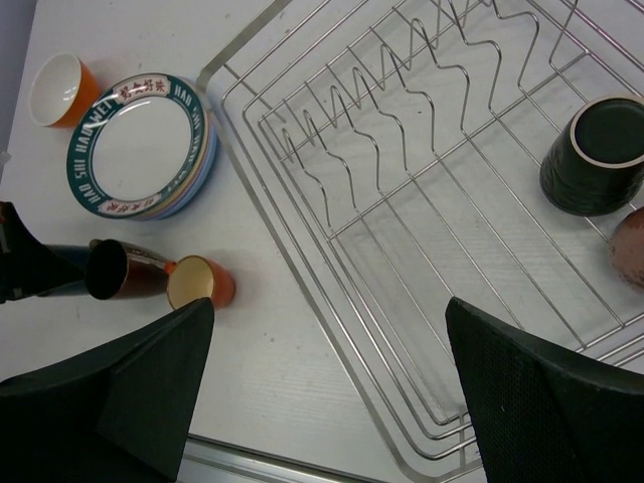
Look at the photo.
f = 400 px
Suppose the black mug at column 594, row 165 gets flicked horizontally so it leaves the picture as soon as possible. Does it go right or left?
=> Right
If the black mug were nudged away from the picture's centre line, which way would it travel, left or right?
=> Right
